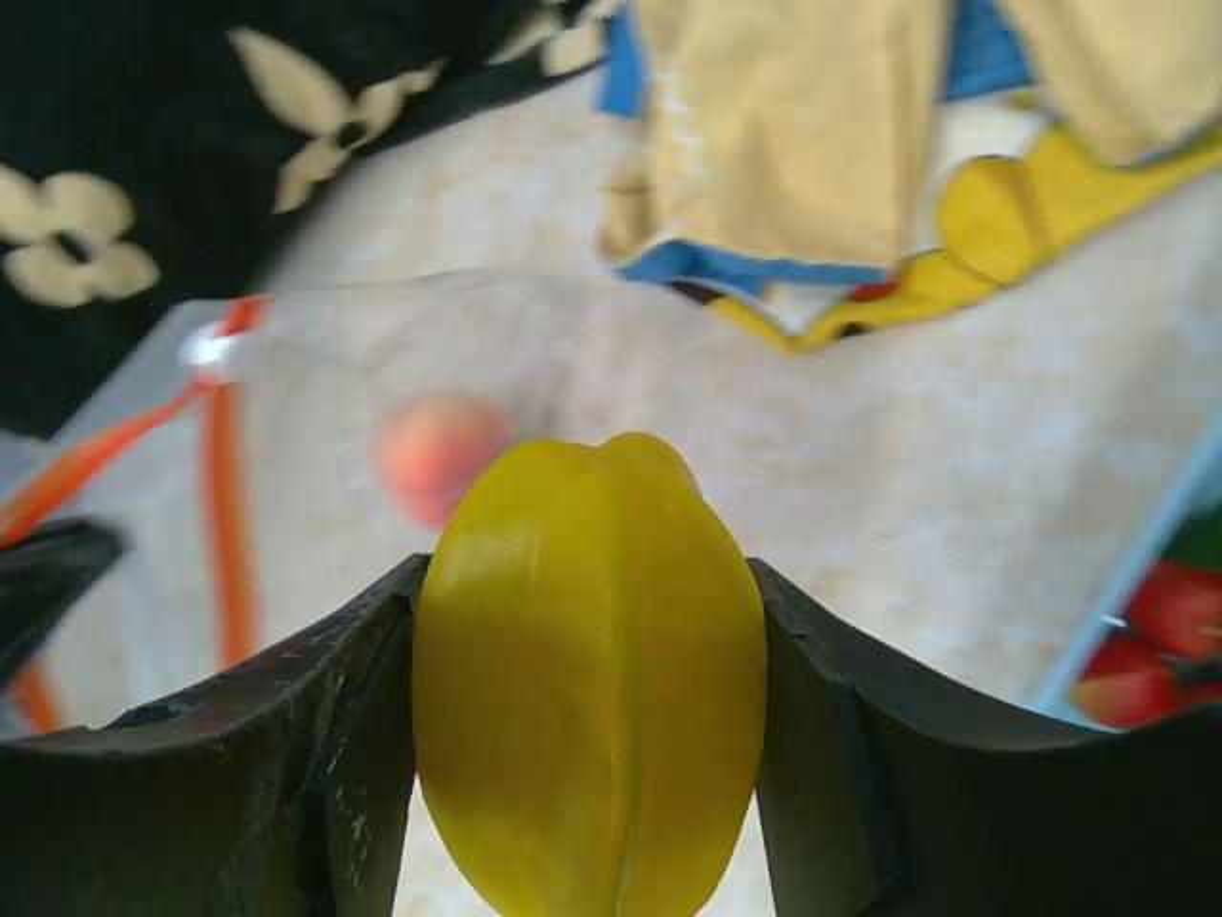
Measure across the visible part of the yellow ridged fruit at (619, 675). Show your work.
Actual size: about 5.4 cm
Edges: (413, 675), (764, 675)
Size in pixels = 764 - 413 = 351 px
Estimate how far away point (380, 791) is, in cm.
10.4
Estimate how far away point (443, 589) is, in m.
0.113
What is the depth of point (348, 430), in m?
0.531
